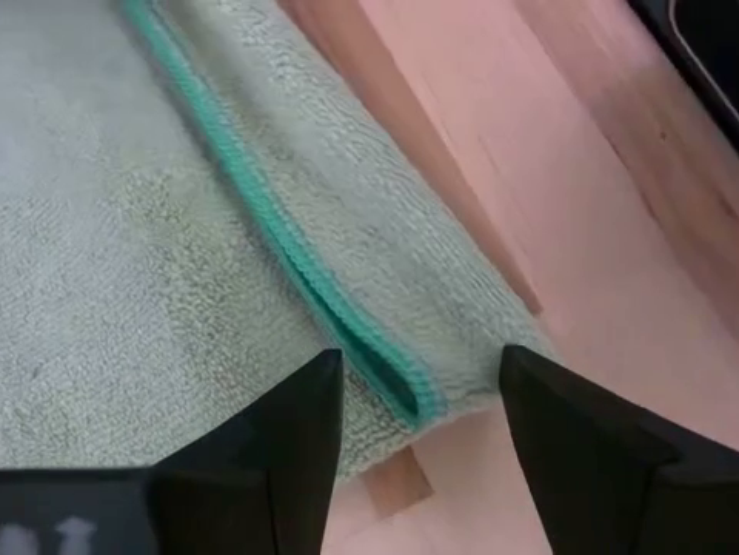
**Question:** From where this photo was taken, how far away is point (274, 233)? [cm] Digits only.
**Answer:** 12.9

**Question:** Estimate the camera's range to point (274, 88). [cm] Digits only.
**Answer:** 13.2

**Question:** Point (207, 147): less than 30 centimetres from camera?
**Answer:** Yes

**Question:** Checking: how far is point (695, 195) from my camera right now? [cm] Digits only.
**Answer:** 11.4

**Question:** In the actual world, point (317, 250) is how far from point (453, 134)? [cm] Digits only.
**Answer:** 4.6

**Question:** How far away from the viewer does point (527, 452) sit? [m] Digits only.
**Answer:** 0.090

